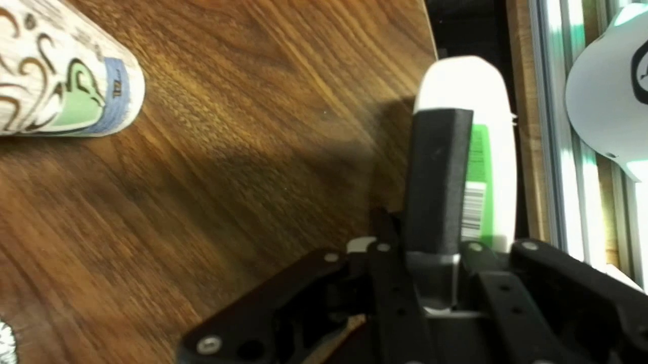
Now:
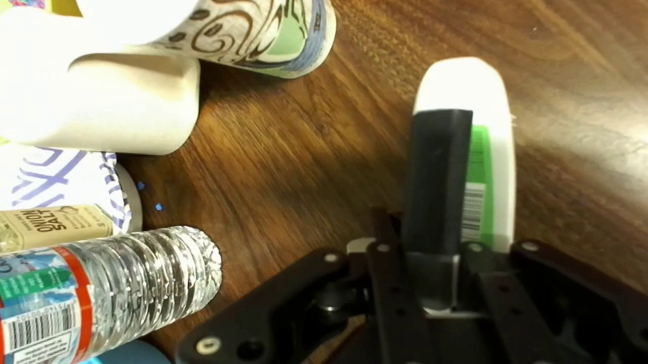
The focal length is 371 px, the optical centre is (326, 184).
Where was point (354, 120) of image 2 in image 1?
[168, 183]
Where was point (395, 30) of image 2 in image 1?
[205, 98]
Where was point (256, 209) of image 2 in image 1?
[59, 279]
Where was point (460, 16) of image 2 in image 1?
[264, 92]
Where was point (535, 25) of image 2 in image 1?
[324, 108]
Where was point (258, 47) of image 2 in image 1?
[36, 122]
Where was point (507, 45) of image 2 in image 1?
[303, 123]
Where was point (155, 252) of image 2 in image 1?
out of view
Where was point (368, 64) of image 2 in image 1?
[180, 129]
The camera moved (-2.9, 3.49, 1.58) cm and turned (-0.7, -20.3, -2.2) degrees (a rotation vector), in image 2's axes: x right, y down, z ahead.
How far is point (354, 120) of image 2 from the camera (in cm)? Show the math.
Same point in image 1: (168, 183)
Lens distortion: small
With the camera's turn undone = (168, 183) rotated by (0.7, 20.3, 2.2) degrees = (308, 176)
Parallax in y = 176 − 120 = 56 px
Pixels from centre = 176 − 184 = -8 px
Depth = (focal length × move down − pixels from centre × move ahead) ÷ parallax = (371 × 3.49 − (-8) × 1.58) ÷ 56 = (1294.79 − (-12.64)) ÷ 56 = 1307.43 ÷ 56 = 23.3 cm
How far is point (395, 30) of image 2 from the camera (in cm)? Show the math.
Same point in image 1: (205, 98)
Lens distortion: small
With the camera's turn undone = (205, 98) rotated by (0.7, 20.3, 2.2) degrees = (344, 95)
Parallax in y = 95 − 30 = 65 px
Pixels from centre = 95 − 184 = -89 px
Depth = (focal length × move down − pixels from centre × move ahead) ÷ parallax = (371 × 3.49 − (-89) × 1.58) ÷ 65 = (1294.79 − (-140.62)) ÷ 65 = 1435.41 ÷ 65 = 22.1 cm
